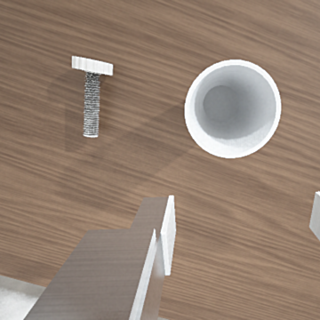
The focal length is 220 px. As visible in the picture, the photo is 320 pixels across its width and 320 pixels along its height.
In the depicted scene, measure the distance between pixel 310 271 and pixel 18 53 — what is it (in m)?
0.479

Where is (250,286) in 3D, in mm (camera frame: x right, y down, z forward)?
(142, 199, 320)

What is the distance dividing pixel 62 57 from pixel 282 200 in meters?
0.320

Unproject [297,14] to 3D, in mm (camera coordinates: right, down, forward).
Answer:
(145, -154, 207)

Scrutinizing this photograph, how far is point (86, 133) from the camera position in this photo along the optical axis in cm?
26.6

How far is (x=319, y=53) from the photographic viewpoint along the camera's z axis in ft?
0.696

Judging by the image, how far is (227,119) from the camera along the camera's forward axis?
25.0cm

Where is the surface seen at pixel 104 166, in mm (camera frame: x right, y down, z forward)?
(-68, 9, 303)

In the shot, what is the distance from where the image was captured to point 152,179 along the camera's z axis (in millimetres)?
296

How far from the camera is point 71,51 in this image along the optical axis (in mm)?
267

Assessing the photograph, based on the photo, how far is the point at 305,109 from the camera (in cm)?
23.1

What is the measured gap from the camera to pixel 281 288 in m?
0.311

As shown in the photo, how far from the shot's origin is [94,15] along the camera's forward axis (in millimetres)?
251

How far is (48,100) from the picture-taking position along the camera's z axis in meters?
0.290
